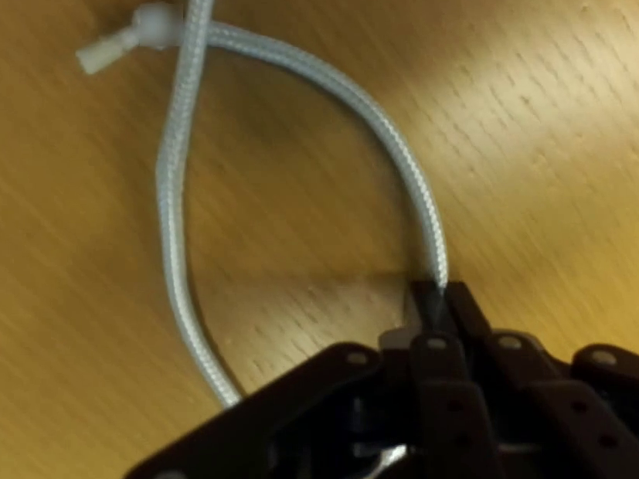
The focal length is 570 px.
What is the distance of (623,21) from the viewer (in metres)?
0.15

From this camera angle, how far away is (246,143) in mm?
159

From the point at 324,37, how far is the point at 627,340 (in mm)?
133

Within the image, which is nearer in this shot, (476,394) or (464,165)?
(476,394)

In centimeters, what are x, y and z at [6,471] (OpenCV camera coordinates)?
(-10.3, 7.6, 19.0)

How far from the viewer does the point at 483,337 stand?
0.427ft

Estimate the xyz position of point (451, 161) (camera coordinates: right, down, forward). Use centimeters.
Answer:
(3.8, -2.2, 16.1)

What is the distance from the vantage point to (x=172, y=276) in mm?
166

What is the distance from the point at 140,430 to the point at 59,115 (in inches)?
3.97

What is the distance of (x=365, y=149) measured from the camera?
0.527ft

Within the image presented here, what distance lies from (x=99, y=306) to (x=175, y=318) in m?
0.02

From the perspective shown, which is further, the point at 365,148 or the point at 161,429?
the point at 161,429

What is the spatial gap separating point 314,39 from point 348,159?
3.4 cm

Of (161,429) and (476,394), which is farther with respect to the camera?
(161,429)

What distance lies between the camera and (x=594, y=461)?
8.2 cm

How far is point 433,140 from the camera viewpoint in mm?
160

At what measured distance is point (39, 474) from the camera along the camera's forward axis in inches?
7.49
